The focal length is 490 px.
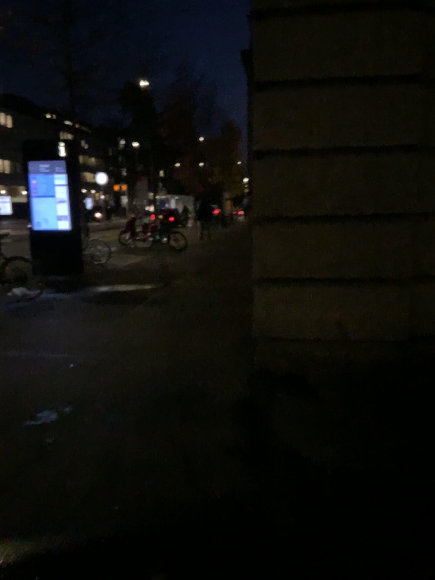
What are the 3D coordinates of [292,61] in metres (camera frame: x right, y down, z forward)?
(0.57, -1.68, 3.66)

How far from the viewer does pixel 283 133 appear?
3785 millimetres

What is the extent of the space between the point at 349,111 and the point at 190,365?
8.08ft

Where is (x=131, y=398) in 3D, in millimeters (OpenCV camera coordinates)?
(-620, 838, 3539)

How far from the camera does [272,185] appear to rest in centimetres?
384

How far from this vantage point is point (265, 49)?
3672 mm

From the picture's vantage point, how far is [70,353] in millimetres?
4602

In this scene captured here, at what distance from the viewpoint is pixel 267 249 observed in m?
3.91

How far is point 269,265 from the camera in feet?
12.9

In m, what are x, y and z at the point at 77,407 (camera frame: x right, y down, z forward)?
(-0.97, 0.86, 3.37)

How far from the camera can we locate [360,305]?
3.93 m

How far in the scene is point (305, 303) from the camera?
3.98 meters

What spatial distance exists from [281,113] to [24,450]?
2.94 m

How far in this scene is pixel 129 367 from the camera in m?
4.23
